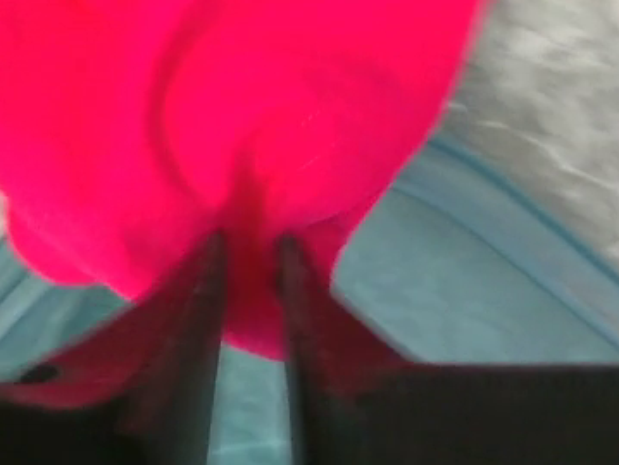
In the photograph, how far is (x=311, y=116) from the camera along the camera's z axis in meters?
0.16

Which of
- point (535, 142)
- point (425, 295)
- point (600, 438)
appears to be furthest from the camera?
point (425, 295)

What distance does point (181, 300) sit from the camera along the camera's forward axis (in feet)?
0.34

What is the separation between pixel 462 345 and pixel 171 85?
172 millimetres

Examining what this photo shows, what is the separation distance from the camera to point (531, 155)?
0.24 metres

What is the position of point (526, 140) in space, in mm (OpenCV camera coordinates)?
(75, -32, 236)

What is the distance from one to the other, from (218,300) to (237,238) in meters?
0.03

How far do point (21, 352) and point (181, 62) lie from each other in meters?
0.18

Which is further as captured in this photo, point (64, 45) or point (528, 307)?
point (528, 307)

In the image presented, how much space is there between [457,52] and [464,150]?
38mm

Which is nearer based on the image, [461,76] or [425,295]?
[461,76]

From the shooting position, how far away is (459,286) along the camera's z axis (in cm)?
26.8

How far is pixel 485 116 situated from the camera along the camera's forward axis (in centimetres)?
23.1

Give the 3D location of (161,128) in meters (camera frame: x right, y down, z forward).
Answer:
(-0.036, -0.025, 0.161)

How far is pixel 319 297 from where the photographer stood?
105 millimetres

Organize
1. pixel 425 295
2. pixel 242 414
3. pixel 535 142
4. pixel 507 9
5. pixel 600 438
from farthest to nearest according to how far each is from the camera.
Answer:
pixel 242 414 → pixel 425 295 → pixel 535 142 → pixel 507 9 → pixel 600 438

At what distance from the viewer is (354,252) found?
261 mm

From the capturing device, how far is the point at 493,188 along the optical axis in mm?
246

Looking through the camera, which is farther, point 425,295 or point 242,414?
point 242,414

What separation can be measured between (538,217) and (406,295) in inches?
2.28

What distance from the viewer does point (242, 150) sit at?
156mm

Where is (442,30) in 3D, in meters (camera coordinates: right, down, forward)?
(0.040, -0.062, 0.204)
